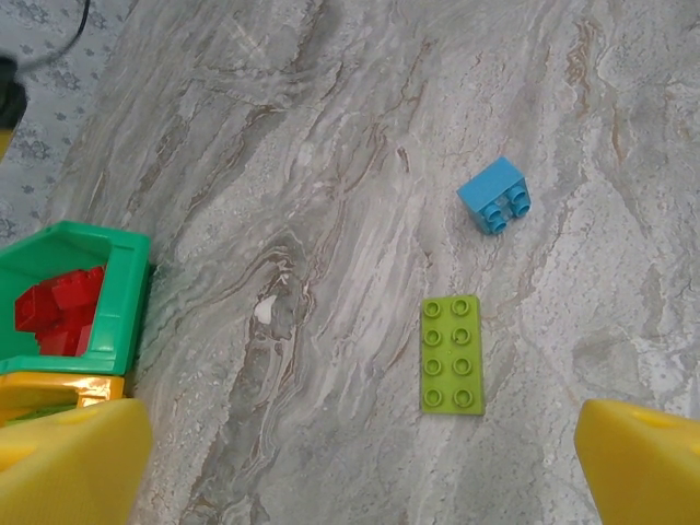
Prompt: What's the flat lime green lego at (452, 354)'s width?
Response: 3.2 centimeters

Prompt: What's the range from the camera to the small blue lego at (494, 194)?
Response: 23.0 centimeters

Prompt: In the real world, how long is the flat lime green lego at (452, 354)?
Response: 6.3 centimeters

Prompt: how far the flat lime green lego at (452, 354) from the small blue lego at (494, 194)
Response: 8.9 centimeters

